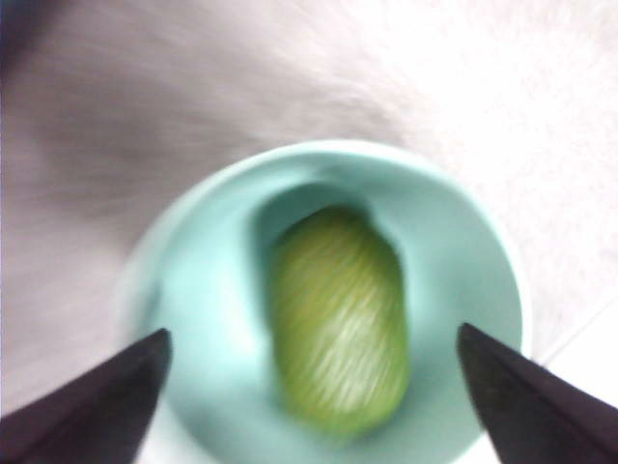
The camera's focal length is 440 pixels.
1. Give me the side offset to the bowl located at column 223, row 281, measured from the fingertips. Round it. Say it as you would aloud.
four centimetres to the left
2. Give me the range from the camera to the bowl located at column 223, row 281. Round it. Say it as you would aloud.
seventeen centimetres
